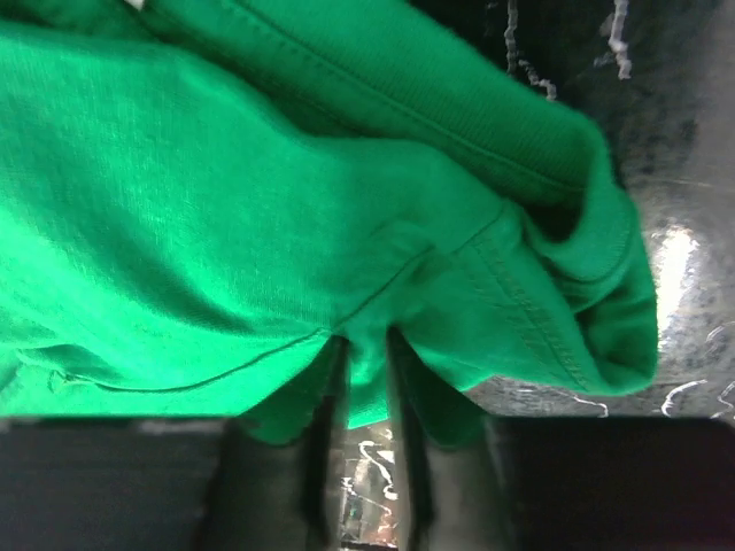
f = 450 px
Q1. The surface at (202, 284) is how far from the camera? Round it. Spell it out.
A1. eleven centimetres

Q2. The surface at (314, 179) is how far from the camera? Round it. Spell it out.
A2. nine centimetres

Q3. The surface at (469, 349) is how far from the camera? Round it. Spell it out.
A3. twelve centimetres

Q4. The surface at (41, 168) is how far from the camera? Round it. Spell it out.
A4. nine centimetres

